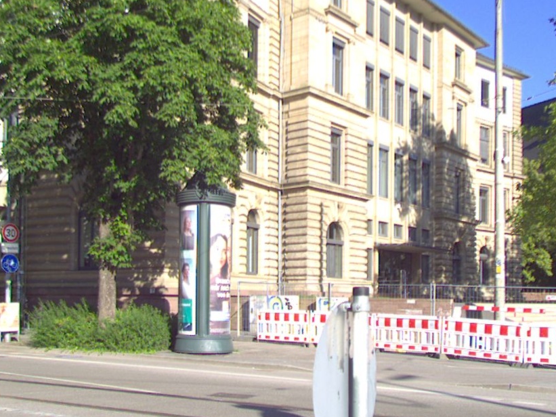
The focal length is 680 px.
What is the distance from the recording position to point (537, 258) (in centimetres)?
6535

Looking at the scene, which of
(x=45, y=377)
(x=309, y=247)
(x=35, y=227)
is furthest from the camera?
(x=309, y=247)

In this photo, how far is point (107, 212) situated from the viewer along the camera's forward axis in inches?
773

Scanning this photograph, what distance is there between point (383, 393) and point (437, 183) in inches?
1378

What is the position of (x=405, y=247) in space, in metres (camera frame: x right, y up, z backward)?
(6.97, -2.11, -37.59)

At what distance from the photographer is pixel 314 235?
109ft

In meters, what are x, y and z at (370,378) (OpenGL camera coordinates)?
(1.95, -3.46, -14.03)

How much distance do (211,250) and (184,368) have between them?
3.75m

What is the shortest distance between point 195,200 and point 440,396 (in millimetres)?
9284

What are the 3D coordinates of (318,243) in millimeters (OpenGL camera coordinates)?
(1970, -1689, -33319)

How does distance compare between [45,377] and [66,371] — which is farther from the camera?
[66,371]

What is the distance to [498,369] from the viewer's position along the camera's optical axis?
1626cm

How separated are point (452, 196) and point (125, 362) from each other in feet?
109

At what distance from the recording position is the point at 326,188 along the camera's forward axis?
33737 millimetres

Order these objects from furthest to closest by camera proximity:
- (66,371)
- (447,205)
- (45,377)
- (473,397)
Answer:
1. (447,205)
2. (66,371)
3. (45,377)
4. (473,397)

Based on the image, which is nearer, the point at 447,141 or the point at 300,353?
the point at 300,353

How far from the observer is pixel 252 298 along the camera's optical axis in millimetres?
26346

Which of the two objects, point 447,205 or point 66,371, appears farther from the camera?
point 447,205

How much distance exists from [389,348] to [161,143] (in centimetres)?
860

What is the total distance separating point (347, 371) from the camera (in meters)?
14.9

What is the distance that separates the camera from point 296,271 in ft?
108

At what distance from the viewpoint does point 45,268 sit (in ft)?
92.0

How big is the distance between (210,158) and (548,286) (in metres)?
66.9
